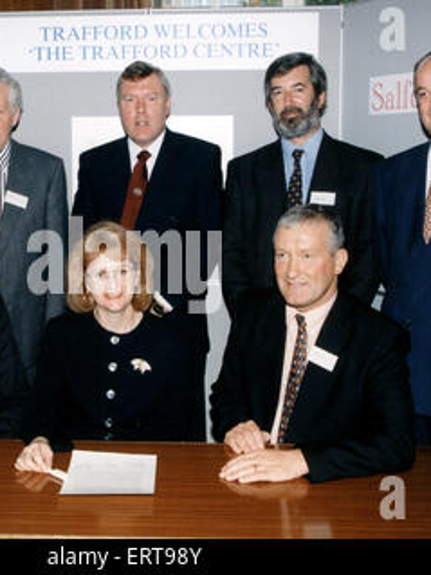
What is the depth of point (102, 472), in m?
2.018
